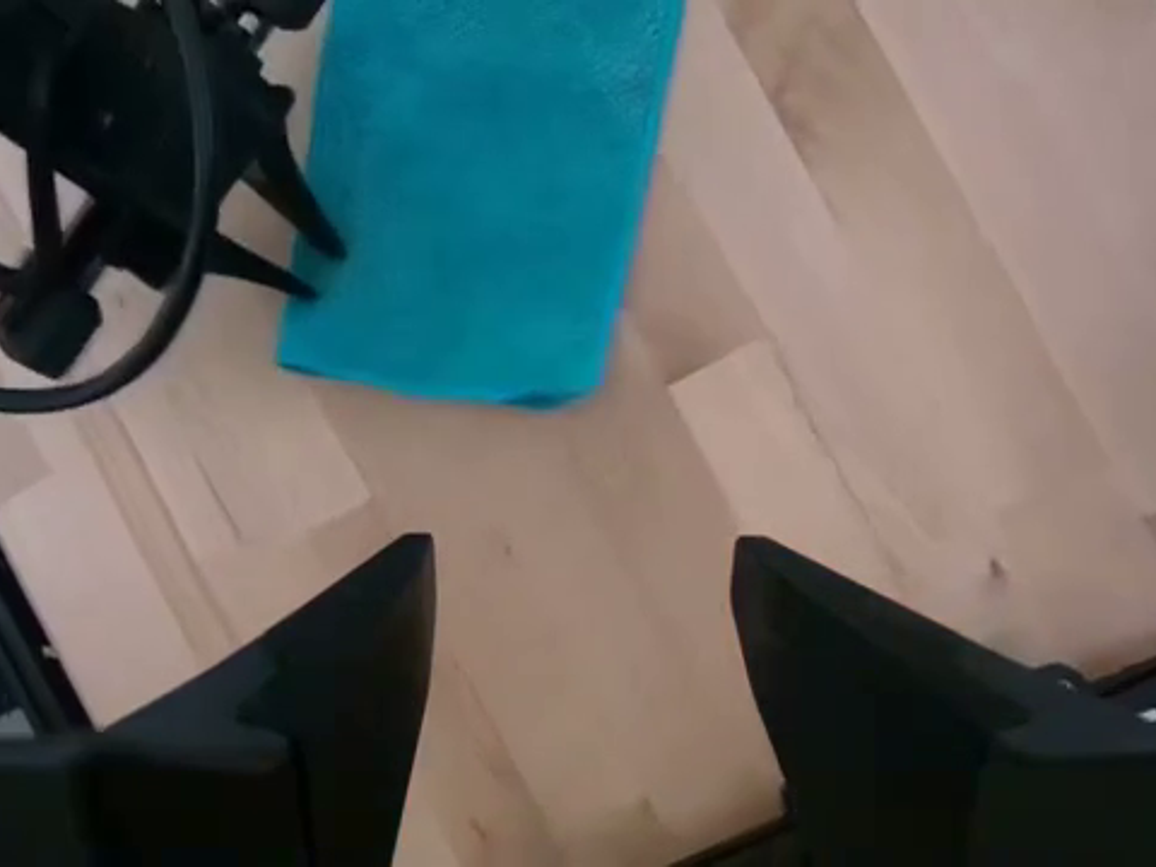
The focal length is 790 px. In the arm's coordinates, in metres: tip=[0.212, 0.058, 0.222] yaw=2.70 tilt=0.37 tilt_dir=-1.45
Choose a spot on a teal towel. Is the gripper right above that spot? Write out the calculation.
Teal towel: at (487, 109)
Going straight down, the gripper lands at: (663, 452)
Error right in the image ≈ -0.076 m
Error up in the image ≈ 0.149 m
Image right, in the arm's axes = (cos(yaw), sin(yaw)) = (cos(2.70), sin(2.70)) = (-0.904, 0.427)
Image up, in the arm's axes = (-sin(yaw), cos(yaw)) = (-0.427, -0.904)
Move = error right * image right + error up * image up = -0.076 * (-0.904, 0.427) + 0.149 * (-0.427, -0.904) = (0.005, -0.167) m
Goal = tip + move = (0.212, 0.058) + (0.005, -0.167) = (0.217, -0.109) m
Length of the move = sqrt(0.005^2 + (-0.167)^2) = 0.167 m
Lined up (within 0.02 m)? 0.167 >= 0.02, so no
